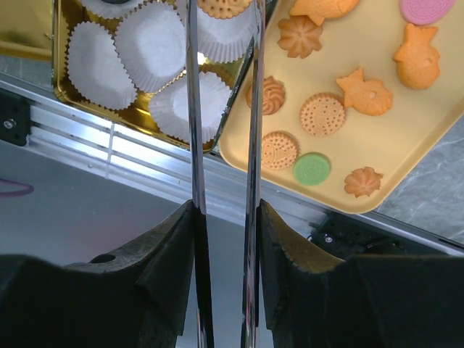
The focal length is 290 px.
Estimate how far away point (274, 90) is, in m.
0.299
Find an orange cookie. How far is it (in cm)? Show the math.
Location: (322, 112)
Edges: (303, 127), (340, 102)
Size in pixels = √((340 − 303)² + (127 − 102)²) = 45 px
Physical size ≈ 4.6 cm
Depth = focal length × physical size ÷ size in pixels = 290 × 4.6 ÷ 45 = 29.6 cm
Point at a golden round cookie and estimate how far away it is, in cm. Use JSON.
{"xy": [279, 151], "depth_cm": 33.5}
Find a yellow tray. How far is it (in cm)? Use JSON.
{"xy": [388, 143], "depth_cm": 32.6}
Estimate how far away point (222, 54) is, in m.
0.270
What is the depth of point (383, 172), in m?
0.347
